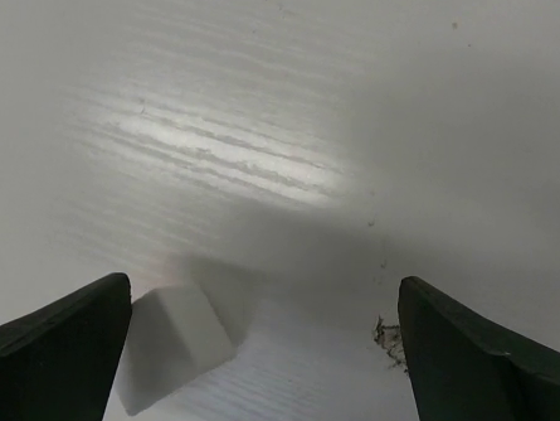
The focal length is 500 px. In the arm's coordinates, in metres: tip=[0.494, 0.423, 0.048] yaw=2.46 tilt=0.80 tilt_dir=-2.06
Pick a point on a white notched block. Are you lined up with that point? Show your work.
White notched block: at (176, 342)
Going straight down, the gripper lands at: (277, 274)
Offset right in the image ≈ -0.026 m
Offset up in the image ≈ -0.017 m
Image right, in the arm's axes = (cos(yaw), sin(yaw)) = (cos(2.46), sin(2.46)) = (-0.777, 0.630)
Image up, in the arm's axes = (-sin(yaw), cos(yaw)) = (-0.630, -0.777)
Move = offset right · image right + offset up · image up = -0.026 · (-0.777, 0.630) + (-0.017) · (-0.630, -0.777) = (0.031, -0.003) m
Goal = tip + move = (0.494, 0.423) + (0.031, -0.003) = (0.525, 0.420) m
Length of the move = √(0.031² + (-0.003)²) = 0.031 m
Lined up (within 0.02 m)? 0.031 ≥ 0.02, so no
